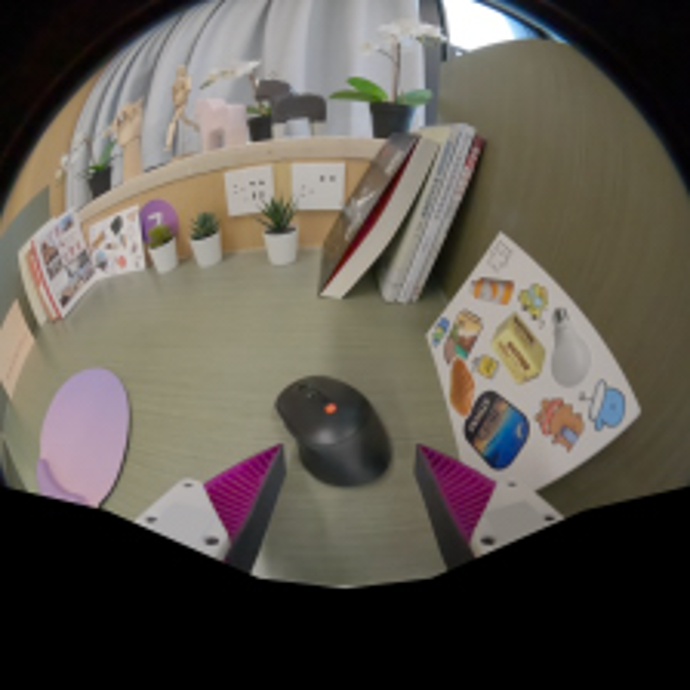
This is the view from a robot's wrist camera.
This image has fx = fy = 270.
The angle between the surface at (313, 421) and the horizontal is 19°.
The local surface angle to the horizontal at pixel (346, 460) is 40°.
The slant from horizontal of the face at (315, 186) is 88°.
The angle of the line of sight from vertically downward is 46°.
